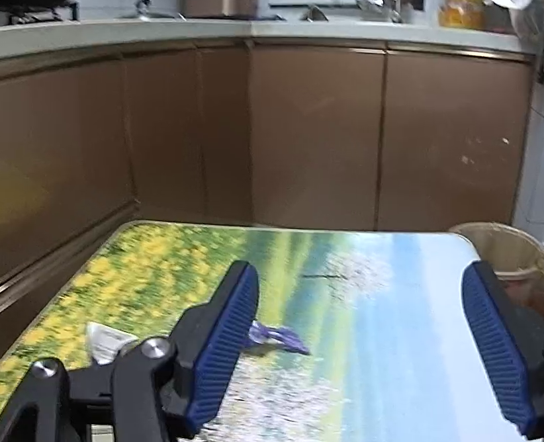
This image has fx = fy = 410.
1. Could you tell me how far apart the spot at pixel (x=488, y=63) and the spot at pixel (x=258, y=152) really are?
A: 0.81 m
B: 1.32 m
A: 0.81 m
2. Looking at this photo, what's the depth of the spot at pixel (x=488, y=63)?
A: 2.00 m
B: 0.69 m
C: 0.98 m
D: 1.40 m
C: 0.98 m
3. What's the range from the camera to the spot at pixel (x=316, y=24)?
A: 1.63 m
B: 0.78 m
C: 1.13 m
C: 1.13 m
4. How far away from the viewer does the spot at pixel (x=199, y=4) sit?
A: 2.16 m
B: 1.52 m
B: 1.52 m
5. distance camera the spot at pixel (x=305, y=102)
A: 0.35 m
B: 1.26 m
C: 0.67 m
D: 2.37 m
B: 1.26 m
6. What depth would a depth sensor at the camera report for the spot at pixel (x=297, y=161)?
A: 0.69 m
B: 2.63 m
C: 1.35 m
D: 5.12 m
C: 1.35 m
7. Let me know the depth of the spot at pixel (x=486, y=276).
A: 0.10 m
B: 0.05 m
A: 0.10 m
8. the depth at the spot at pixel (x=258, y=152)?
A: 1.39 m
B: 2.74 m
A: 1.39 m
